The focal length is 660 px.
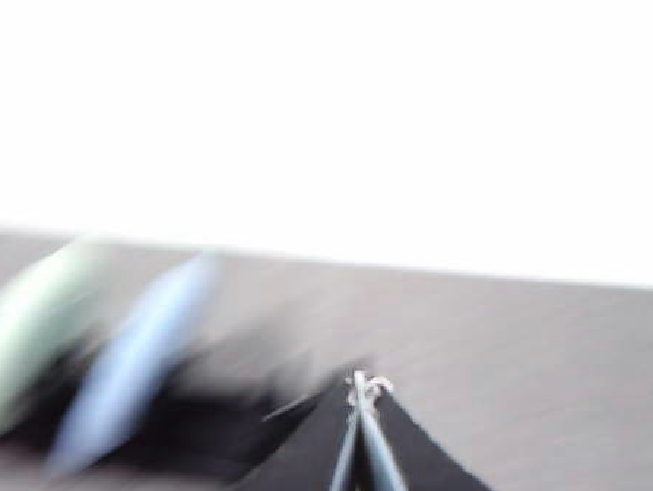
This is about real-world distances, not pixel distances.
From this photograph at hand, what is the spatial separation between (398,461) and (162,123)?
0.861m

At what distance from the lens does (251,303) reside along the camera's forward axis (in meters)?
0.823

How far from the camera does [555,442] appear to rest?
0.610 metres

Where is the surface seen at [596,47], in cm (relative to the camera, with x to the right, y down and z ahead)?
(28.8, -21.1, 69.7)

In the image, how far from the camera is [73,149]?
0.962 m

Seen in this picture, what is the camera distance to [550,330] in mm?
744

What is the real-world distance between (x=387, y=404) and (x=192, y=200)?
2.838ft

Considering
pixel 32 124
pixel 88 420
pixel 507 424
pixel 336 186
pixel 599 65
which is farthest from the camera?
pixel 32 124

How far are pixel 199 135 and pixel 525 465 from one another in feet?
1.905

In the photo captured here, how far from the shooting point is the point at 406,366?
2.337ft

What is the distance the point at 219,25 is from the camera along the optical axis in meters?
0.807

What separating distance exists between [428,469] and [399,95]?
73.1 cm

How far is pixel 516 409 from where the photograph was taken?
64.6 cm

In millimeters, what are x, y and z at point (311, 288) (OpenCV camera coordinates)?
(-19, 55, 840)

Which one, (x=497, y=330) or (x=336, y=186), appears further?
(x=336, y=186)

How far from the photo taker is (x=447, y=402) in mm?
662

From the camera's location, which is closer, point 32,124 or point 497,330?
point 497,330
